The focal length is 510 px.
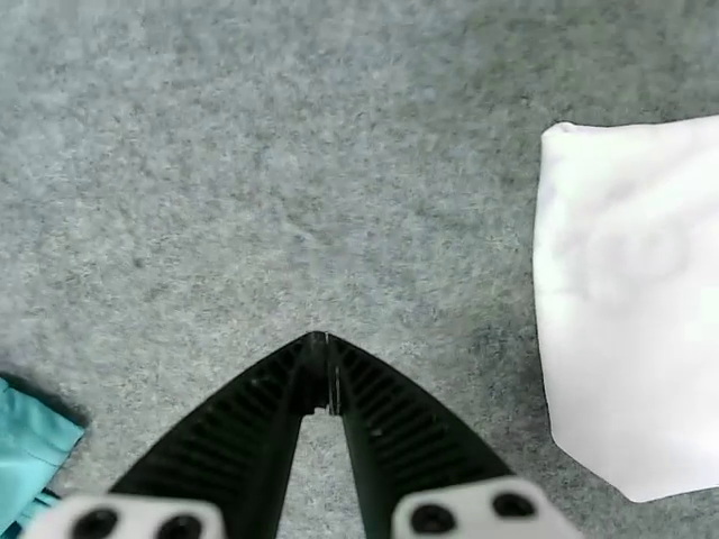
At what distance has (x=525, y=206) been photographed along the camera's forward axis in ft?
0.660

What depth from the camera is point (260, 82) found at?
0.615 feet

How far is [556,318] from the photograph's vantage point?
0.709ft

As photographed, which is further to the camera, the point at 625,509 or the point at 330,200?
the point at 625,509

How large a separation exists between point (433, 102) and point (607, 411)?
6.21 inches

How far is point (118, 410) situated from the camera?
0.233 meters

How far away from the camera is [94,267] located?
210 millimetres

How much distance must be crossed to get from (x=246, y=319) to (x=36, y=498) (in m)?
0.143

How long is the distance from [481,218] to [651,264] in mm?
73

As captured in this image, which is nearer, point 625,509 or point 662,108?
point 662,108

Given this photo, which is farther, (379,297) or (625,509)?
(625,509)

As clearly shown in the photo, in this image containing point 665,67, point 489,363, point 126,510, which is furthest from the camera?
point 489,363

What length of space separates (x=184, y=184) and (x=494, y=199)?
121 millimetres

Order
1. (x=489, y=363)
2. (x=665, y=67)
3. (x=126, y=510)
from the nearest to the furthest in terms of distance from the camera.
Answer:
(x=126, y=510) < (x=665, y=67) < (x=489, y=363)

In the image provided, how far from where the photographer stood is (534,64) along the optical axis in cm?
18.5

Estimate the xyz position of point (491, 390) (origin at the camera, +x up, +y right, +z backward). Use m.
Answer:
(-0.056, 0.065, -0.228)

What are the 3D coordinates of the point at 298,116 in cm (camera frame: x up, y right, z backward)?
(5.5, -1.8, -19.1)

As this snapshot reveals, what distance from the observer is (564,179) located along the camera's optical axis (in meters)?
0.198

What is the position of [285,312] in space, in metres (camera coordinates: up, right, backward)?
(-0.021, -0.025, -0.216)

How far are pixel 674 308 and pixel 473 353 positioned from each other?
0.085 metres

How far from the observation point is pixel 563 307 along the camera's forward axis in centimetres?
21.4

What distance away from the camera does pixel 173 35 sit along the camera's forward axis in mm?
182

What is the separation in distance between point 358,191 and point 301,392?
10.4cm
